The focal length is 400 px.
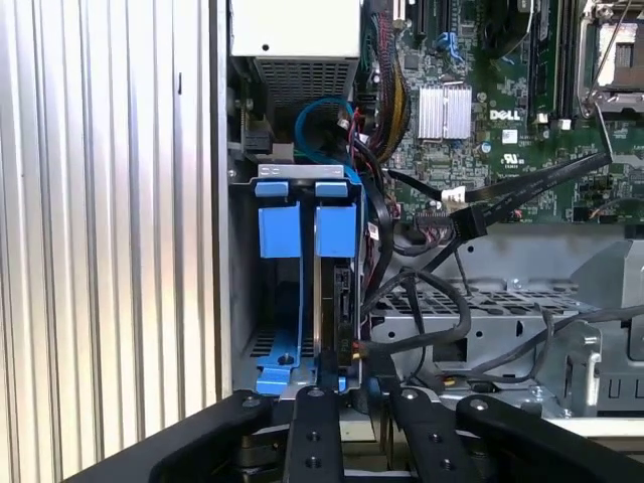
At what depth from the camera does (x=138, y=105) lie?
0.351 metres

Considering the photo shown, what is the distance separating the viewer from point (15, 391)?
36.7 centimetres

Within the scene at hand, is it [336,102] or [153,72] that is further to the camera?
[153,72]

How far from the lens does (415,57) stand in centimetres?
32.9

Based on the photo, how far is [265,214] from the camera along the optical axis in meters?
0.205

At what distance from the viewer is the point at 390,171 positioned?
0.287m

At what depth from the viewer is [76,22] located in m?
0.344

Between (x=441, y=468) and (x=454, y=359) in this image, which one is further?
(x=454, y=359)

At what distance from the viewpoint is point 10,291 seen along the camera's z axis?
36.1 cm

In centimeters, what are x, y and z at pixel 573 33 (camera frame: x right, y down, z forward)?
(20.7, -17.5, 32.5)

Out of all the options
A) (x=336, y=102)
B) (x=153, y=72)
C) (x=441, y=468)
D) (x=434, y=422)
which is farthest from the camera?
(x=153, y=72)

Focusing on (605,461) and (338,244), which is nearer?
(605,461)

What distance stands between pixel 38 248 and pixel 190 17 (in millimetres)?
248

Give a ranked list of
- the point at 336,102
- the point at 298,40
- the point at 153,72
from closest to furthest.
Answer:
1. the point at 298,40
2. the point at 336,102
3. the point at 153,72

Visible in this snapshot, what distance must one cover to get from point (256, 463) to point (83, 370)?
34.1 centimetres

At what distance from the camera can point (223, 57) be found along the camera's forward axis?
18.5 cm

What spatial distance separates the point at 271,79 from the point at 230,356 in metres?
0.151

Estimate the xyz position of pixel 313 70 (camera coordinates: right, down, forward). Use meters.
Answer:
(-0.005, -0.091, 0.207)

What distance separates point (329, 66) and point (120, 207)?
249 millimetres

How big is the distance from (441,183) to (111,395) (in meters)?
0.358

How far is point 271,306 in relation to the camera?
1.154 feet

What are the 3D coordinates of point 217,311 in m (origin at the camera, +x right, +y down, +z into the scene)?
(-0.052, 0.033, 0.197)

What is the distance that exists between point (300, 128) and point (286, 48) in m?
0.079
